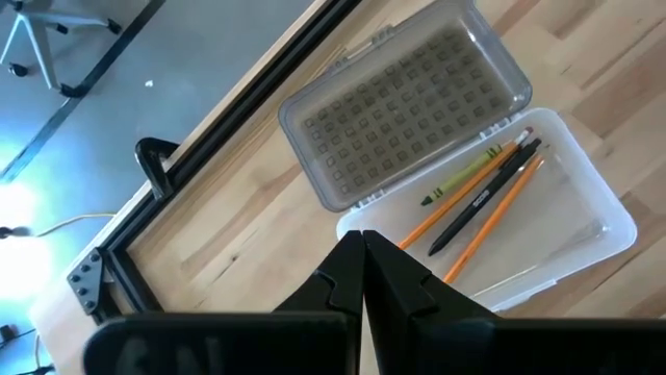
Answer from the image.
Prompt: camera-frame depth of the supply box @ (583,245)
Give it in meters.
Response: 0.299 m, roughly.

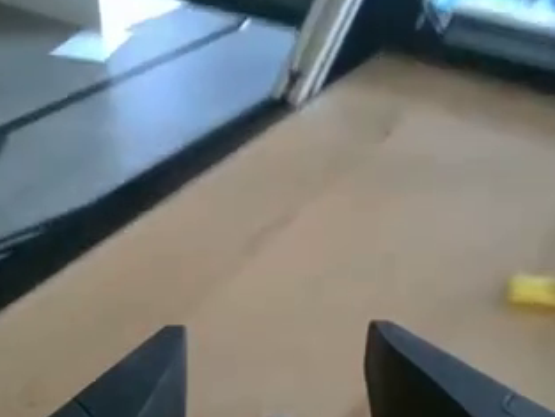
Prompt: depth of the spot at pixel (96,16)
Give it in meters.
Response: 2.333 m, roughly.

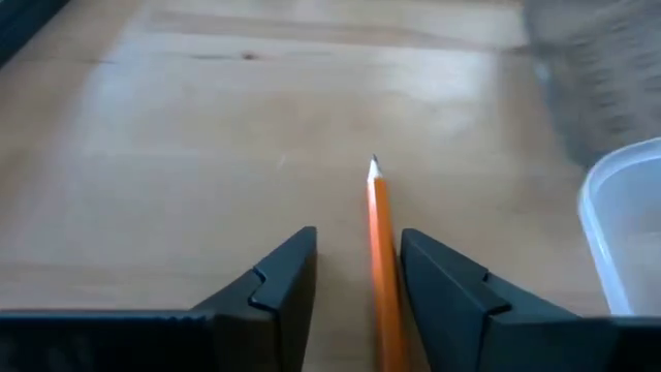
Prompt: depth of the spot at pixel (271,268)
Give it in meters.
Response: 0.077 m, roughly.

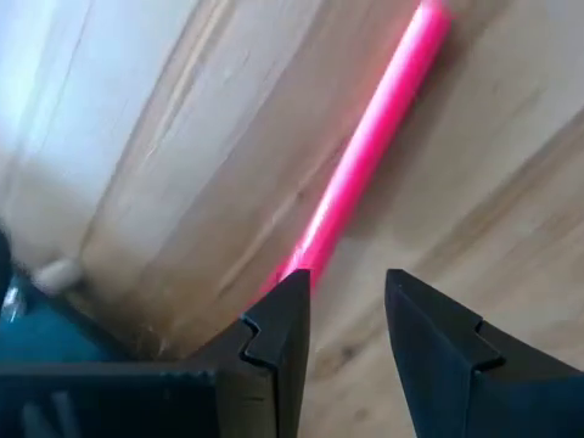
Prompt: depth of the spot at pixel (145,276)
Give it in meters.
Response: 0.168 m, roughly.

